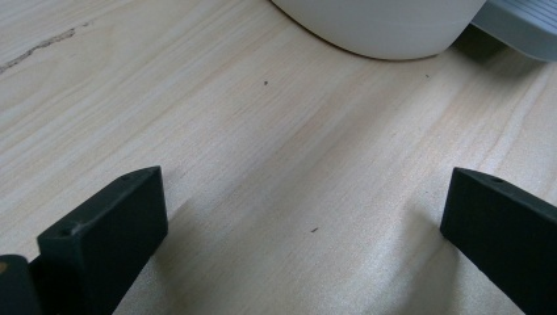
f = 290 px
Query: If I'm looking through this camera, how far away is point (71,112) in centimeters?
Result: 12 cm
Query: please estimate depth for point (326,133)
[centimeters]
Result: 11 cm
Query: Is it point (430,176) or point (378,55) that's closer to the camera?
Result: Point (430,176)
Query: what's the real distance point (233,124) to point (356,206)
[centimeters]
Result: 6 cm
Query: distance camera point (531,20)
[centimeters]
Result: 10 cm
